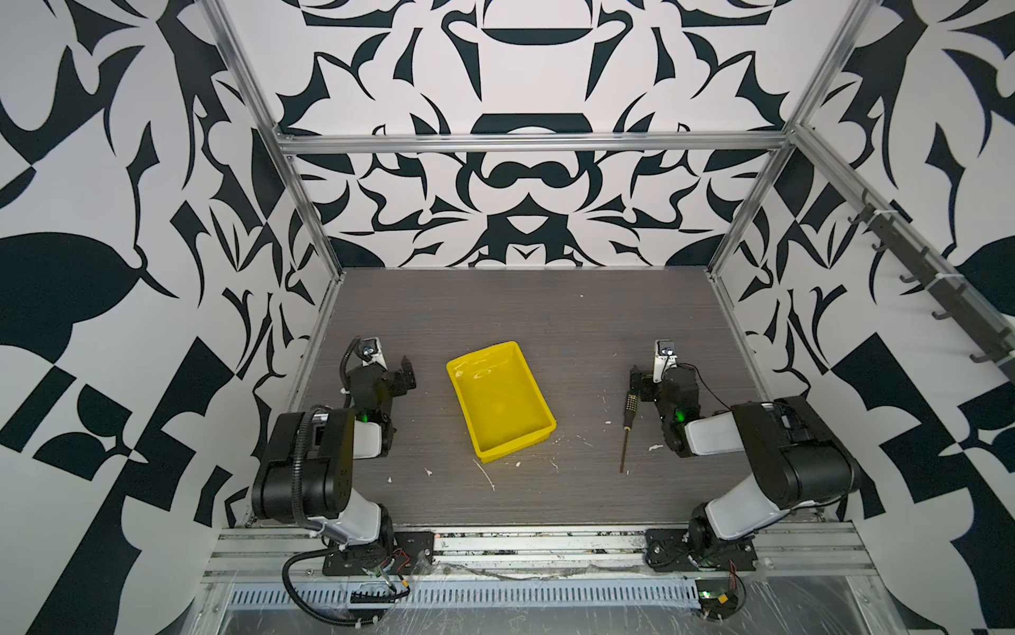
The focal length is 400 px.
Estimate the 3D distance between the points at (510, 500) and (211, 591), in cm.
56.0
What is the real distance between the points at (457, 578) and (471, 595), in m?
0.038
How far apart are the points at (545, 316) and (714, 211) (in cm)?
56.5
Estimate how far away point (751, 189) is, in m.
1.062
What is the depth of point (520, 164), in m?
1.020
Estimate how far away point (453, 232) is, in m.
1.182
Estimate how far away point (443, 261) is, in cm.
126.4
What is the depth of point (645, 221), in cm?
115.5
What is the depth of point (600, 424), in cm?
92.2
